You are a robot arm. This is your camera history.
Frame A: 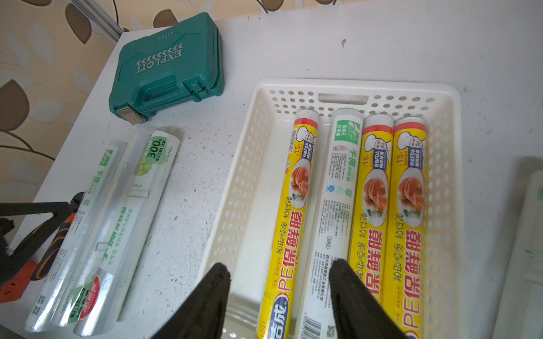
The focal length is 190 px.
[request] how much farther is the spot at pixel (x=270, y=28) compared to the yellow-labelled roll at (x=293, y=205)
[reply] approximately 19.6 cm
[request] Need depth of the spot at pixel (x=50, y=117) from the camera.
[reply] approximately 52.7 cm
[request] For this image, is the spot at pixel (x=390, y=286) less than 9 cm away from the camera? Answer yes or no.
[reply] no
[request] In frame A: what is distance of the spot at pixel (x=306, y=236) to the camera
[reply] approximately 27.9 cm
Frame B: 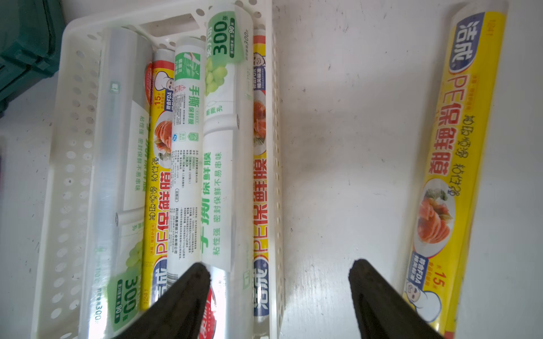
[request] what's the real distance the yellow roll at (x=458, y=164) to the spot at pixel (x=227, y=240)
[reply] approximately 21.4 cm
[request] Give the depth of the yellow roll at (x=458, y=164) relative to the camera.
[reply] approximately 17.1 cm
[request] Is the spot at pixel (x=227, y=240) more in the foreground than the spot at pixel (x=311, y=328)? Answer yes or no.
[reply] yes
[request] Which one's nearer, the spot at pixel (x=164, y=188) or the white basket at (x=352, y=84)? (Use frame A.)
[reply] the white basket at (x=352, y=84)
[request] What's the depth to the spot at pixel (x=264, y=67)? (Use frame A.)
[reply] approximately 41.8 cm
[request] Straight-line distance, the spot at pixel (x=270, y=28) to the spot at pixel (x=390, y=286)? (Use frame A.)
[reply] approximately 52.1 cm
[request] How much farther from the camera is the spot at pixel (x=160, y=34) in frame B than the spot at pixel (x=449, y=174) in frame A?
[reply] 3.1 cm
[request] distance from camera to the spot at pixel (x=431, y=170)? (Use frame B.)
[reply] approximately 18.7 cm
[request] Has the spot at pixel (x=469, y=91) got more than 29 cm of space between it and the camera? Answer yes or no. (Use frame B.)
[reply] no
